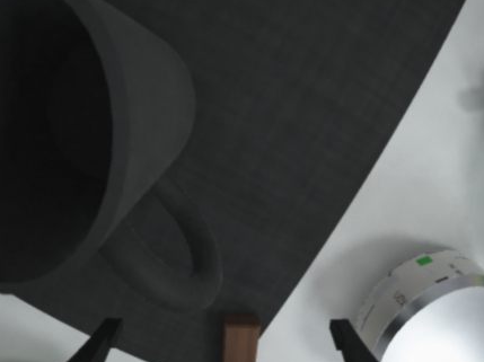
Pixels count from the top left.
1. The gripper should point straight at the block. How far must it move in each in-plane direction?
Shift it 0.6 centimeters to the right and 3.0 centimeters down.
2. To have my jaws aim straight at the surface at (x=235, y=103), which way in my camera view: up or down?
Up in the wrist-cam view.
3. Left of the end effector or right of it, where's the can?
Right, judging by the image.
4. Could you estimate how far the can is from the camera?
Roughly 14.0 centimeters.
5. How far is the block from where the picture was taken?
Approximately 17.2 centimeters.
